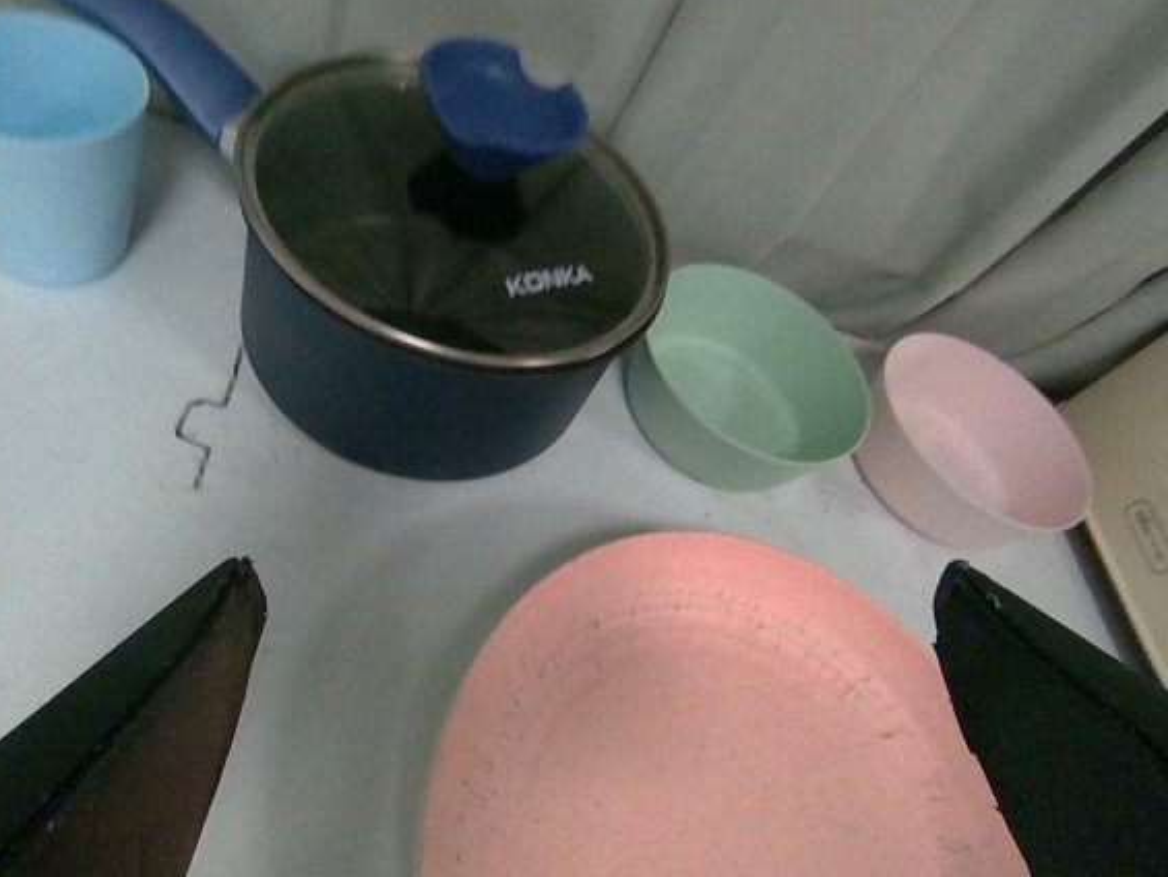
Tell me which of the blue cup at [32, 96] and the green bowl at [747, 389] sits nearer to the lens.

the blue cup

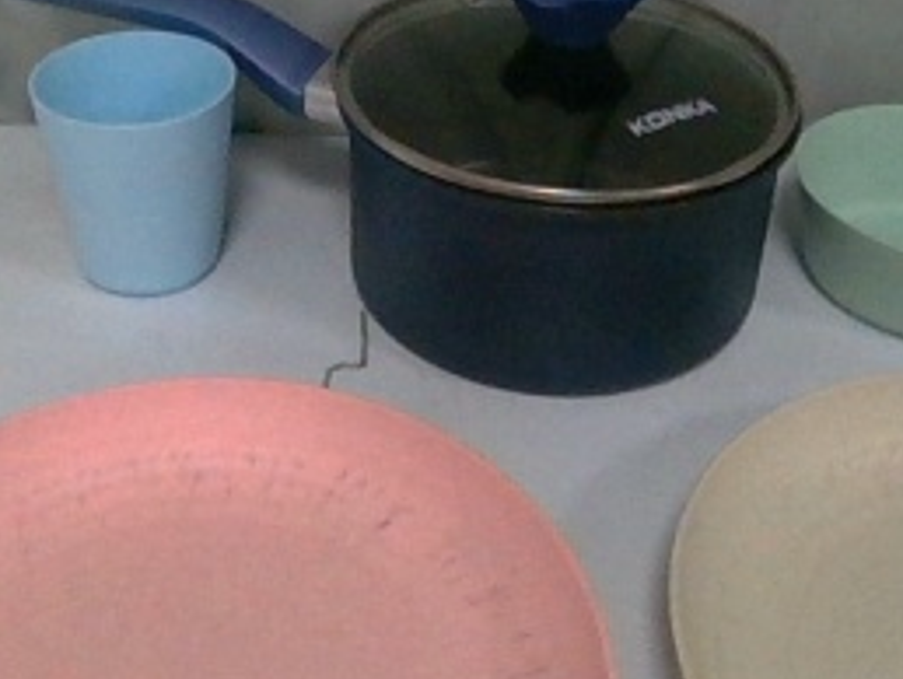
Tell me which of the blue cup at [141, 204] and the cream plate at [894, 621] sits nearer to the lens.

the cream plate

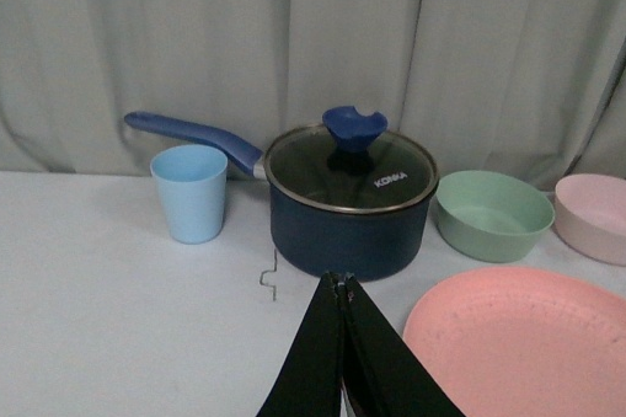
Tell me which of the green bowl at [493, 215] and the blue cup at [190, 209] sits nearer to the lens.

the blue cup

